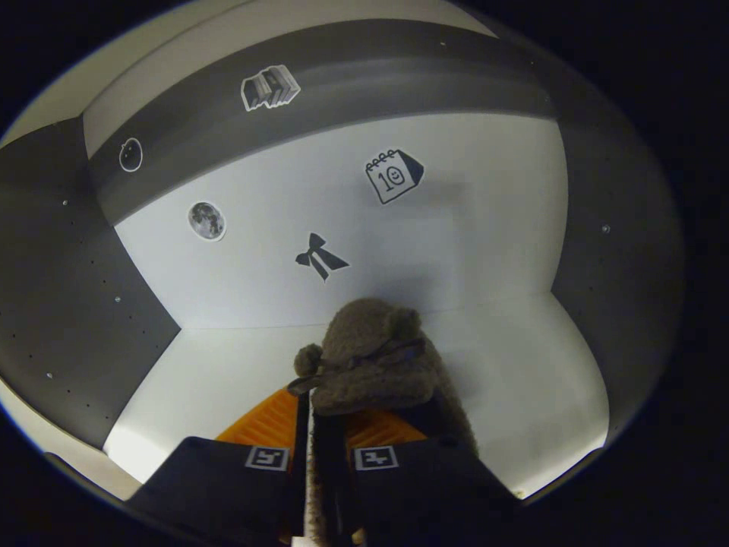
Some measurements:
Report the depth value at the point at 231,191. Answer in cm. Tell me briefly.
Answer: From where the picture was taken, the point at 231,191 is about 17.3 centimetres away.
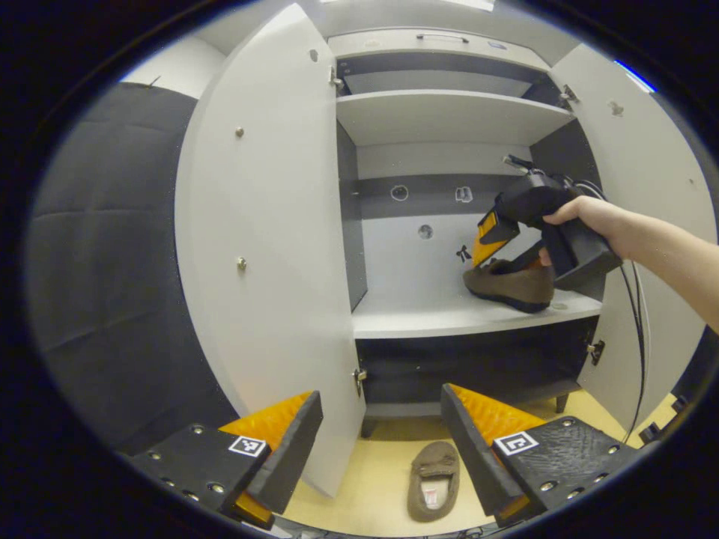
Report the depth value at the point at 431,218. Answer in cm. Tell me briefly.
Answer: From where the picture was taken, the point at 431,218 is about 56.7 centimetres away.
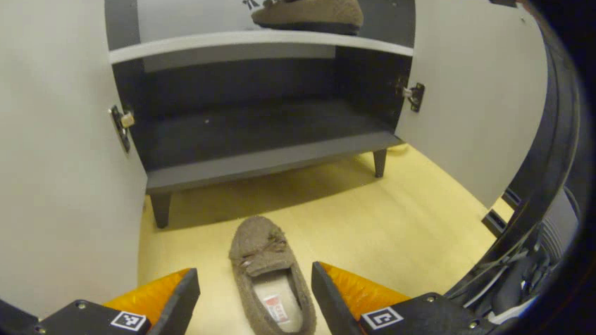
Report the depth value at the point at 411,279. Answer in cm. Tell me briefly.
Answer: From where the picture was taken, the point at 411,279 is about 27.4 centimetres away.
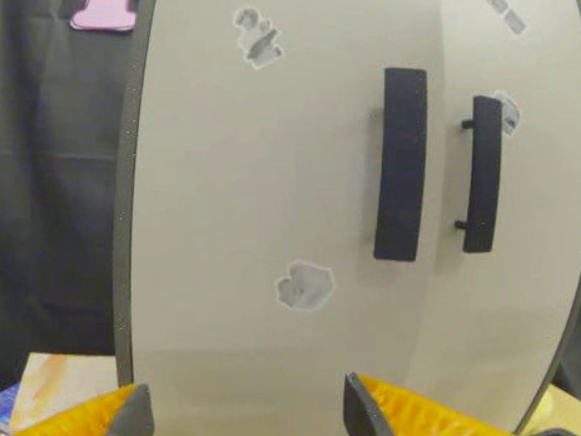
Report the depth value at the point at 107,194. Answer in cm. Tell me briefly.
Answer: From where the picture was taken, the point at 107,194 is about 83.0 centimetres away.
